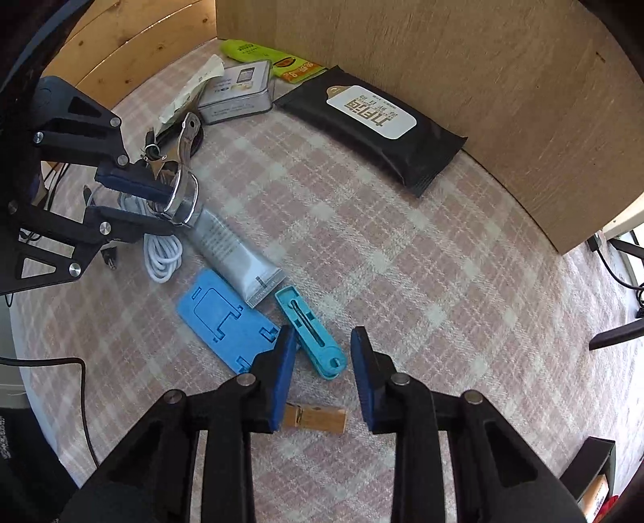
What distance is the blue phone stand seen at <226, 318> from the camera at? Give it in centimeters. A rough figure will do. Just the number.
13
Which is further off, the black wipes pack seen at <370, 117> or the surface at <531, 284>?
black wipes pack seen at <370, 117>
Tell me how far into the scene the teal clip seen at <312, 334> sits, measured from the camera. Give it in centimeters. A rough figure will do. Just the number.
12
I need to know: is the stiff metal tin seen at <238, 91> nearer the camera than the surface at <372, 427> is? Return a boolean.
False
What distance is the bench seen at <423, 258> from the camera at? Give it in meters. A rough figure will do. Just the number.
0.14
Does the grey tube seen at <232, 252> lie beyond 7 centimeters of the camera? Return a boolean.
True
